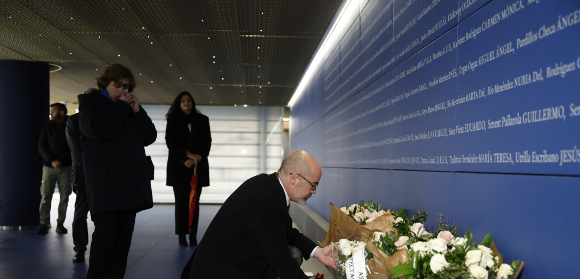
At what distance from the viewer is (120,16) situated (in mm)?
5559

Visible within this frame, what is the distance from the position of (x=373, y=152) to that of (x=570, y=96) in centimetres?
246

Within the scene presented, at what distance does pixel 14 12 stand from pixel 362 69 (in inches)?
156

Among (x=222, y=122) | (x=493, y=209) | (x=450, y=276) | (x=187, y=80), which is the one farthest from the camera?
(x=222, y=122)

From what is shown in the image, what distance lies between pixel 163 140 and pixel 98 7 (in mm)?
9350

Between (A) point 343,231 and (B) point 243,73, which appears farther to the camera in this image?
(B) point 243,73

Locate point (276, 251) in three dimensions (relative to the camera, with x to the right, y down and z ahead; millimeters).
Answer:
(-57, 494, 2203)

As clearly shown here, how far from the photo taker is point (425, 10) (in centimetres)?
276

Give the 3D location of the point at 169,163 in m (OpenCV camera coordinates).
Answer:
(-1.51, 0.31, 6.28)

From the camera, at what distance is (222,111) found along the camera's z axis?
46.7 feet

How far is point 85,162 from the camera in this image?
2.96m

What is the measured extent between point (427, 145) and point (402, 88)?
1.86ft

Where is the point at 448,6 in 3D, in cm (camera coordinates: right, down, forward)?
(77, -64, 241)

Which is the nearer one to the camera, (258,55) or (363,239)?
(363,239)

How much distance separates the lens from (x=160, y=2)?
16.4 ft

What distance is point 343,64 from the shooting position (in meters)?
5.34

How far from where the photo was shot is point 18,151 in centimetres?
799

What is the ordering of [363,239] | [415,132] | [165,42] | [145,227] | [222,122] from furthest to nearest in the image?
[222,122] > [145,227] > [165,42] > [415,132] > [363,239]

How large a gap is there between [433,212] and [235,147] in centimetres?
1186

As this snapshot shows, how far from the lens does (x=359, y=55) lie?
449 centimetres

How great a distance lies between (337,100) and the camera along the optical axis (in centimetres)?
567

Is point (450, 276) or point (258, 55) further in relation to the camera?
point (258, 55)

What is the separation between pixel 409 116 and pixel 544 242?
4.87ft
